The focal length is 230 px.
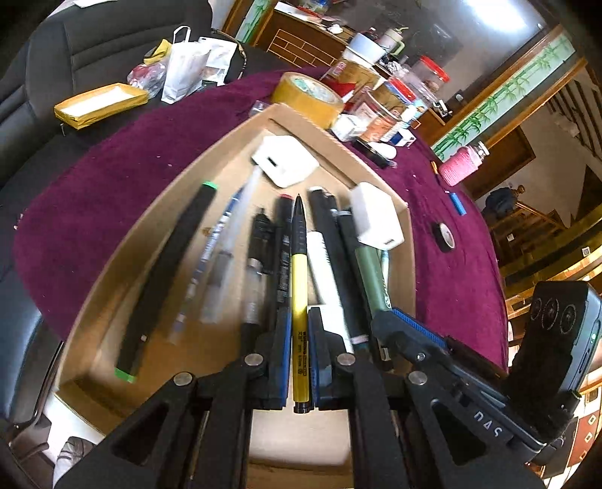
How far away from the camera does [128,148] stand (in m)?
0.16

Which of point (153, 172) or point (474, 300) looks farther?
point (474, 300)

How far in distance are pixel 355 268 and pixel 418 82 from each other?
0.51 metres

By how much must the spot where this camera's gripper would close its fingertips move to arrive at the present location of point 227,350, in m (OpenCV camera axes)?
(-0.045, 0.027, 0.002)

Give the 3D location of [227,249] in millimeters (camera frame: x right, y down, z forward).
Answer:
(-51, -3, 159)

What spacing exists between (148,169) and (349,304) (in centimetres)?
20.6

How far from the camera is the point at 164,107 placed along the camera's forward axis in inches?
7.77

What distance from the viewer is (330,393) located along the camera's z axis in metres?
0.07

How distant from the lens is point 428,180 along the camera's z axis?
1.647 feet

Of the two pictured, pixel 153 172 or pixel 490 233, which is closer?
pixel 153 172

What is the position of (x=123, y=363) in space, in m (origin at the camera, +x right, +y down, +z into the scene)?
(-0.099, 0.062, 0.090)

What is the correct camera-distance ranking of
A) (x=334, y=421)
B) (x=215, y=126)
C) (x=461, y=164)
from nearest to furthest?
1. (x=334, y=421)
2. (x=215, y=126)
3. (x=461, y=164)

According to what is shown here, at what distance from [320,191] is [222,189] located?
94 millimetres

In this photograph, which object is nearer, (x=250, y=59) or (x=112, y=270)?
(x=112, y=270)

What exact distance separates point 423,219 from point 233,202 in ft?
1.13

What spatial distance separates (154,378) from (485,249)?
0.86 meters

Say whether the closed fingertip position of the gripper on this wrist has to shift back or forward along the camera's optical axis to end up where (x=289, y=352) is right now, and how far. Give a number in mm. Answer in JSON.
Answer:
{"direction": "back", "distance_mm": 40}

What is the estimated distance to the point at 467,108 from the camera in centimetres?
85.6

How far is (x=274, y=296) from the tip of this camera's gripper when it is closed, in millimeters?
27

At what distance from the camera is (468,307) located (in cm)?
35.2

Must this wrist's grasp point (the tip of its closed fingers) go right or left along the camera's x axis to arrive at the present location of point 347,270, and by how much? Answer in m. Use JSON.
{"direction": "right", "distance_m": 0.040}

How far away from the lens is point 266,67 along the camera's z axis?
90.1 centimetres

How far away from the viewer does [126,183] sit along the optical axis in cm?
14.6

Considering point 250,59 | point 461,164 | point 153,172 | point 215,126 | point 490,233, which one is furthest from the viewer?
point 490,233

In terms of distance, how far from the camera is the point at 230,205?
173 millimetres

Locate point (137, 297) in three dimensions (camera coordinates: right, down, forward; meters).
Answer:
(-0.100, 0.028, 0.115)

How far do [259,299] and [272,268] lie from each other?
0.078 feet
